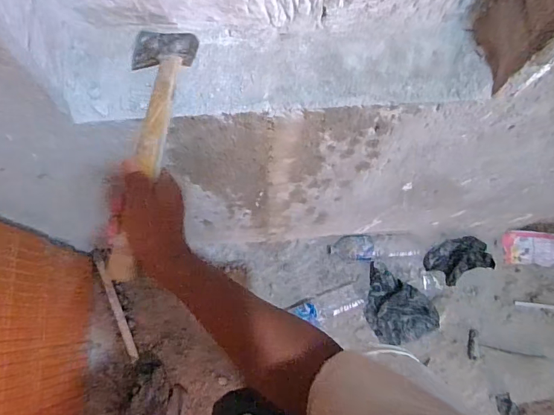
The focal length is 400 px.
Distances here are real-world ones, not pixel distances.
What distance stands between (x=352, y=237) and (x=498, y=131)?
30.89 inches

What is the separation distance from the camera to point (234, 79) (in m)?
0.514

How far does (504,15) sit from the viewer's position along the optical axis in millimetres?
478

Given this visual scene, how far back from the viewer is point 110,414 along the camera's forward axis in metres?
1.230

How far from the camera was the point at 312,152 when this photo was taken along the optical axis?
2.169 ft

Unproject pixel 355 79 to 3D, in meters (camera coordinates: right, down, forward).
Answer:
(0.100, -0.165, 0.518)

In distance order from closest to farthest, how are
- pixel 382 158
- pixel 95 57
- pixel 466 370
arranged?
pixel 95 57, pixel 382 158, pixel 466 370

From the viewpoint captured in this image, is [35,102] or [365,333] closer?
[35,102]

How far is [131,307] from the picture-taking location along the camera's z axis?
1325 mm

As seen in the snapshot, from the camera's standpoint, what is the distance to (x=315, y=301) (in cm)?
131.5

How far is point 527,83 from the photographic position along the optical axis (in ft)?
1.616

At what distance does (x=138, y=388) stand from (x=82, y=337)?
0.755ft

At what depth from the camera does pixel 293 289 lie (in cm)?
135.0

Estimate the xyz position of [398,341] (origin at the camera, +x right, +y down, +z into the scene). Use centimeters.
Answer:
(39.3, 43.2, 130.5)

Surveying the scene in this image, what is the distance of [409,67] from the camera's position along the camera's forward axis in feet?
1.723

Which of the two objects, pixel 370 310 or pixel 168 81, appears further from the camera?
pixel 370 310

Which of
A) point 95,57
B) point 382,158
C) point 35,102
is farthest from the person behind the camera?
point 382,158

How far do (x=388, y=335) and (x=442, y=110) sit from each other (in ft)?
3.154

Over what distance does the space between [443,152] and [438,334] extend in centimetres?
84.4

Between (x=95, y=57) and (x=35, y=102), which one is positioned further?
(x=95, y=57)

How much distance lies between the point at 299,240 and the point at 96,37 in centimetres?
101.4

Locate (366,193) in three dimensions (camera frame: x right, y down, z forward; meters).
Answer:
(0.199, -0.031, 0.895)

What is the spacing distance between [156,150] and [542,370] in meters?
1.446
